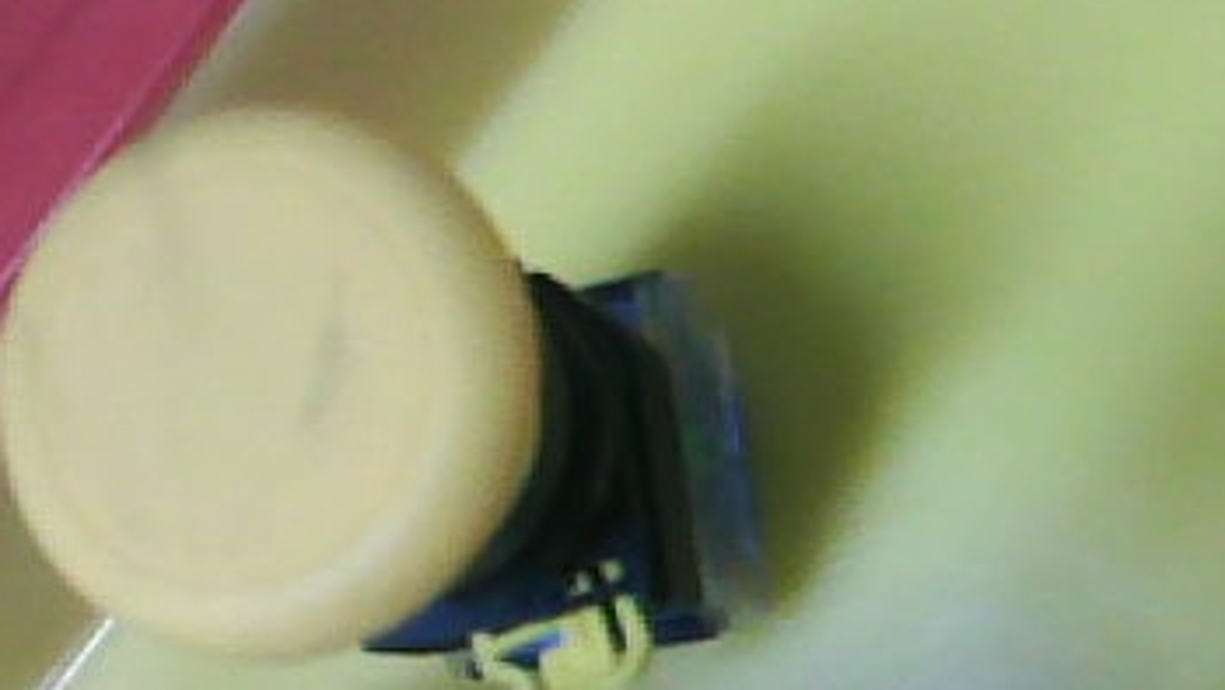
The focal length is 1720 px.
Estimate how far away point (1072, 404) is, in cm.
17.8
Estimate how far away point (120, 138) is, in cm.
16.8
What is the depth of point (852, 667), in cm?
18.1
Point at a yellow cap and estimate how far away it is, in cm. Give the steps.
Pixel: (271, 345)
Endpoints: (269, 110), (269, 653)
Span in pixels = 653 - 110 = 543 px
Real span ~ 3.7 cm
Distance = focal length * real span / span in pixels = 1720 * 3.7 / 543 = 11.7 cm
